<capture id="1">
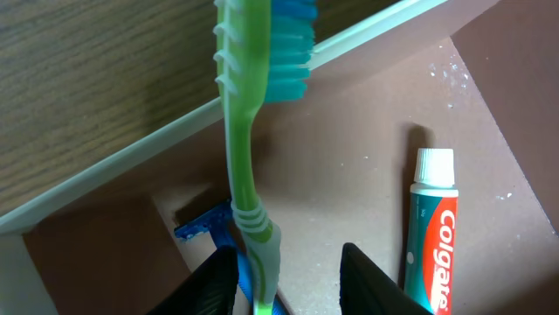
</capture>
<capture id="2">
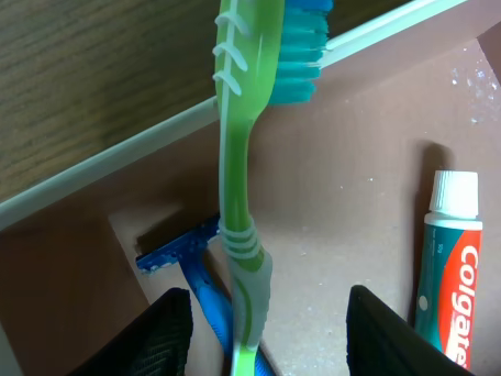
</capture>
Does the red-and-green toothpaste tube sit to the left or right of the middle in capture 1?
right
